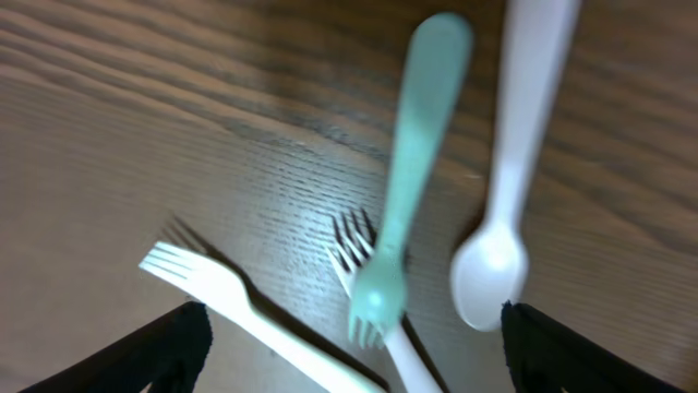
The teal fork — how much sideways and how much up or down to line up? (in centimetres) -> Right 3.6 cm; up 6.7 cm.
Looking at this frame, should the TCP go left to align with the white spoon at column 491, row 260? Yes or no? -> No.
How far in the gripper's pointing direction does the teal fork lie beyond the fingertips? (in centimetres) -> 8.0 cm.
